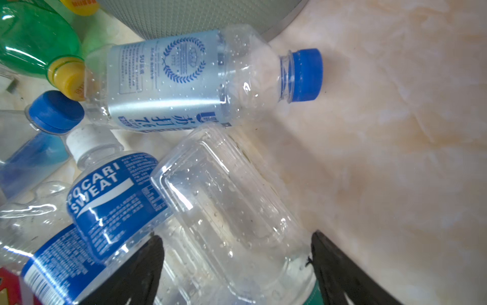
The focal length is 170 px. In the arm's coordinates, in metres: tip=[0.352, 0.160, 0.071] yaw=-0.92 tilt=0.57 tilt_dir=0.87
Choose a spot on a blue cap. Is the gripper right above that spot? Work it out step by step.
Blue cap: at (56, 113)
Going straight down, the gripper lands at: (243, 211)
Error right in the picture ≈ -0.152 m
Error up in the picture ≈ 0.078 m
Picture right, in the arm's axes = (cos(yaw), sin(yaw)) = (cos(-0.92), sin(-0.92)) = (0.606, -0.796)
Picture up, in the arm's axes = (-sin(yaw), cos(yaw)) = (0.796, 0.606)
Move = error right × picture right + error up × picture up = -0.152 × (0.606, -0.796) + 0.078 × (0.796, 0.606) = (-0.030, 0.168) m
Goal = tip + move = (0.352, 0.160) + (-0.030, 0.168) = (0.322, 0.328) m
Length of the move = √((-0.030)² + 0.168²) = 0.171 m
Lined up (within 0.02 m)? 0.171 ≥ 0.02, so no
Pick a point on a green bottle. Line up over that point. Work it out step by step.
Green bottle: at (39, 40)
Going straight down, the gripper lands at: (243, 211)
Error right in the picture ≈ -0.165 m
Error up in the picture ≈ 0.135 m
Picture right, in the arm's axes = (cos(yaw), sin(yaw)) = (cos(-0.92), sin(-0.92)) = (0.606, -0.796)
Picture up, in the arm's axes = (-sin(yaw), cos(yaw)) = (0.796, 0.606)
Move = error right × picture right + error up × picture up = -0.165 × (0.606, -0.796) + 0.135 × (0.796, 0.606) = (0.007, 0.213) m
Goal = tip + move = (0.352, 0.160) + (0.007, 0.213) = (0.359, 0.373) m
Length of the move = √(0.007² + 0.213²) = 0.213 m
Lined up before moving (within 0.02 m)? 0.213 ≥ 0.02, so no
